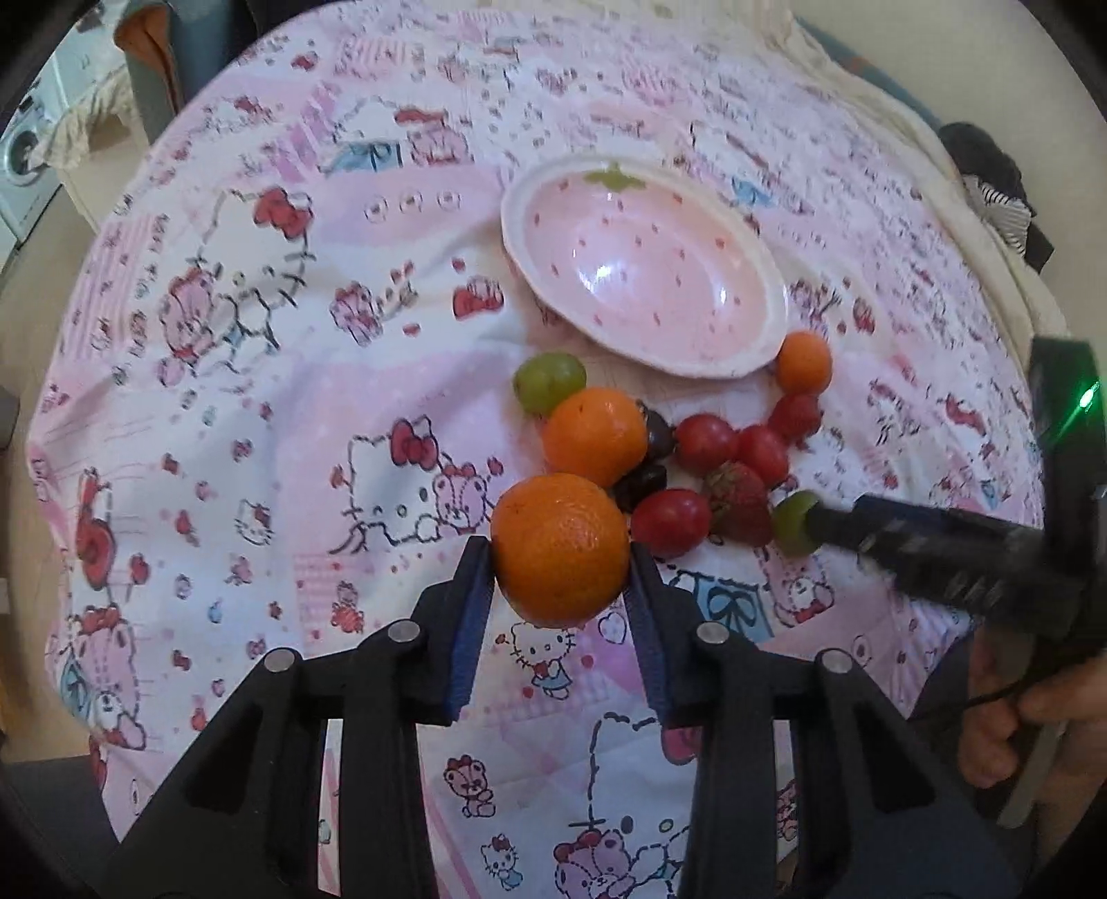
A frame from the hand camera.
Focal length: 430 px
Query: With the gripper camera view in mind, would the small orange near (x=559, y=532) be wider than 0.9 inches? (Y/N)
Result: Y
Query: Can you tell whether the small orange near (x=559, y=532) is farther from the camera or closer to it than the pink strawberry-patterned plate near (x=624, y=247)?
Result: closer
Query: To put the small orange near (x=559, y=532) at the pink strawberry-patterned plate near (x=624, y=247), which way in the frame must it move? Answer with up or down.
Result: up
